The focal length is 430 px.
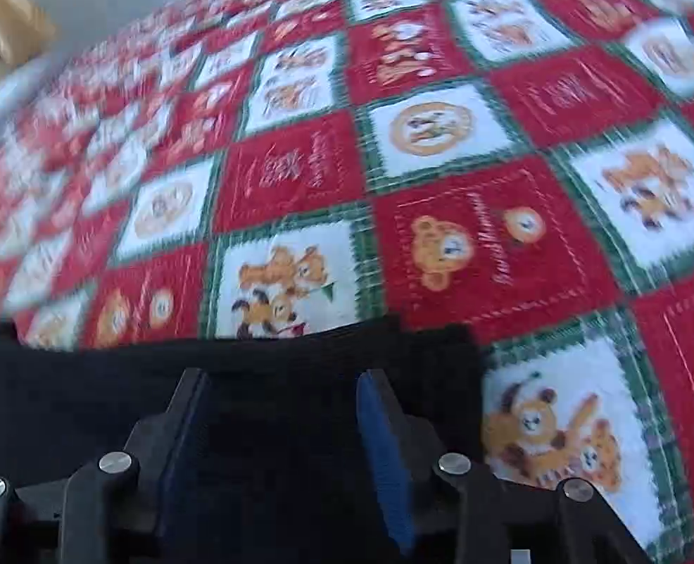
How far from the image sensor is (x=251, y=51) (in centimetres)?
41.7

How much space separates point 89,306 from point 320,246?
0.167 metres

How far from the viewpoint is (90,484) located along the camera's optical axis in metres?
0.062

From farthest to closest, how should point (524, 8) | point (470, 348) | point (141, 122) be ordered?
1. point (141, 122)
2. point (524, 8)
3. point (470, 348)

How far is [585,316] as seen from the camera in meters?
0.144

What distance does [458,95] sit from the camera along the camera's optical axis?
0.834 feet

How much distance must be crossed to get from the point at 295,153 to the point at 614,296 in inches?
8.10

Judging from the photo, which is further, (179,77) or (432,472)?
(179,77)

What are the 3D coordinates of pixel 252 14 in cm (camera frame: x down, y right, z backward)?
(-39.7, -12.7, -54.3)

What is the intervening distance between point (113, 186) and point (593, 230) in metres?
0.394

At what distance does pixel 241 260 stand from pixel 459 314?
12.0 centimetres

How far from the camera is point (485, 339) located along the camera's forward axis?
156mm

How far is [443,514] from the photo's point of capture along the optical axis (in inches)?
2.66

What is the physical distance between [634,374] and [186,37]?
30.10 inches

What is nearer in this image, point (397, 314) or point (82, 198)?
point (397, 314)

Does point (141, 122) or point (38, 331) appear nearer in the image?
point (38, 331)

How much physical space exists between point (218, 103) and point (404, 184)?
9.38 inches

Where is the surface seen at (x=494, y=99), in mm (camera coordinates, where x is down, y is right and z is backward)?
(-110, 94, -241)

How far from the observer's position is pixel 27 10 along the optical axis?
1215mm

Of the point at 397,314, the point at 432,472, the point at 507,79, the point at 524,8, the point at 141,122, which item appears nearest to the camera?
the point at 432,472

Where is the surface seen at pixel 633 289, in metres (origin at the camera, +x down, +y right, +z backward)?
(0.004, 0.112, -0.141)

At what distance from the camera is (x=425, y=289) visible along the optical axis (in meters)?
0.179

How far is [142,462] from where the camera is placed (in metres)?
0.073
